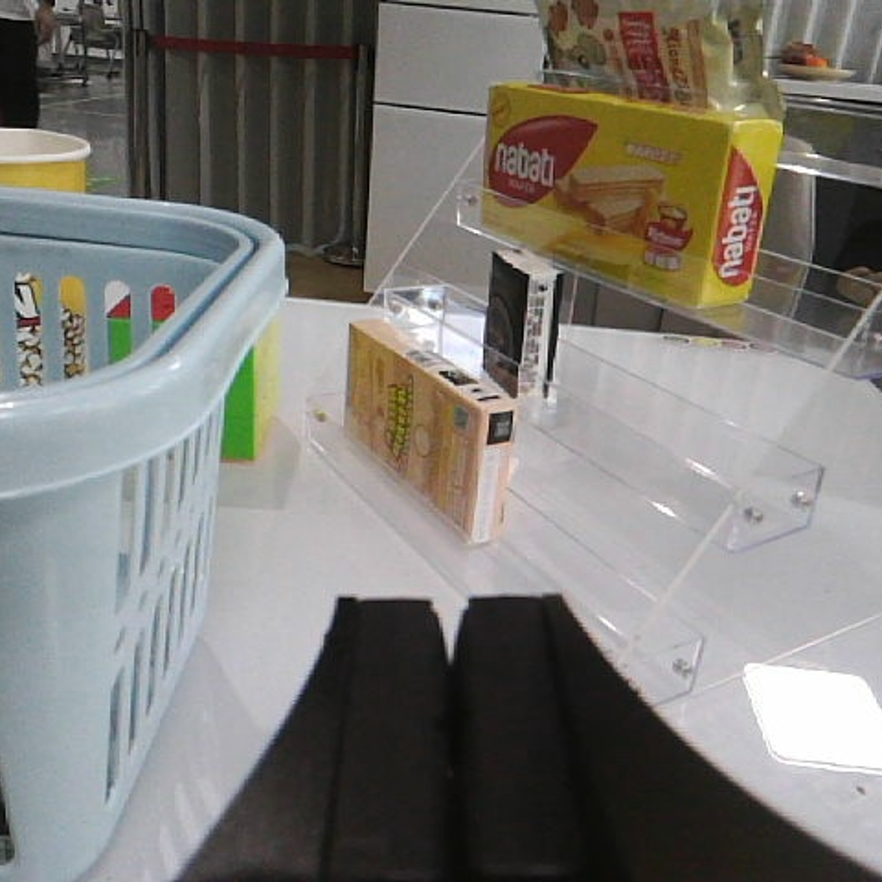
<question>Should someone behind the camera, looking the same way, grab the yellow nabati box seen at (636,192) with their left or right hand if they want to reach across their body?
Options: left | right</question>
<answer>left</answer>
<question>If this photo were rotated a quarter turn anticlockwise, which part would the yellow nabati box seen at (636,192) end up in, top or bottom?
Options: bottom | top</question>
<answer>top</answer>
